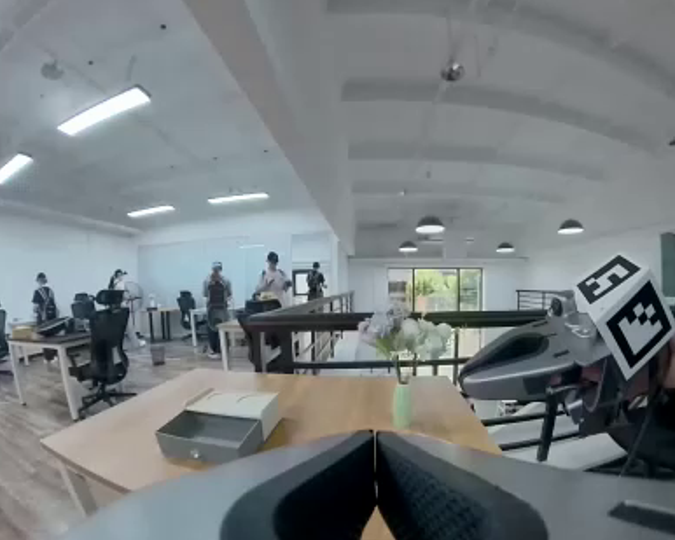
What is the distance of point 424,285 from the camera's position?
641.4cm

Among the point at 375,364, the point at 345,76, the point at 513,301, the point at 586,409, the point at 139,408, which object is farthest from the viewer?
the point at 513,301

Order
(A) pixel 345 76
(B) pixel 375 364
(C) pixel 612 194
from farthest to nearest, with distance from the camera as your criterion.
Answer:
(C) pixel 612 194 > (A) pixel 345 76 > (B) pixel 375 364

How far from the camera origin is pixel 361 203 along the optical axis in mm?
6251

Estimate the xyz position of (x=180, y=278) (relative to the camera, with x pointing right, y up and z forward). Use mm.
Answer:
(-3616, -134, 5820)

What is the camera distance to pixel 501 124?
3.48 meters

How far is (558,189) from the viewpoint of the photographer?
483.9 centimetres

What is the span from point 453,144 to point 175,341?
267.12 inches

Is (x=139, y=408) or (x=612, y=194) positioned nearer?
(x=139, y=408)

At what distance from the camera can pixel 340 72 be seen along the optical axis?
295.0 centimetres

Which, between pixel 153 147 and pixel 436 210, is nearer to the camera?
pixel 153 147

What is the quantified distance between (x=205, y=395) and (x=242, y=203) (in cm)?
583.5

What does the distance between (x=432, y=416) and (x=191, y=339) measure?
618.7 cm

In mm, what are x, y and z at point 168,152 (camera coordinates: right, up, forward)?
(-3085, 2168, 4408)

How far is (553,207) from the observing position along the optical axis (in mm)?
5267

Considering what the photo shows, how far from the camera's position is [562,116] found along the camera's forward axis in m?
2.92

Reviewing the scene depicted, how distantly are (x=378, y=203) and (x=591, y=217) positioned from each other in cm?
521.9

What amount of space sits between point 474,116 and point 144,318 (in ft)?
24.05

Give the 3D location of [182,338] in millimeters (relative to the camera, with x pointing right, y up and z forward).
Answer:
(-3575, -1468, 5623)

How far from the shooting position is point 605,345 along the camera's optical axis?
0.14m

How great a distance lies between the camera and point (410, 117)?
3669 mm

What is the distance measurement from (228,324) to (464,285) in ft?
18.39

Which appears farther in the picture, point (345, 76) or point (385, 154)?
point (385, 154)
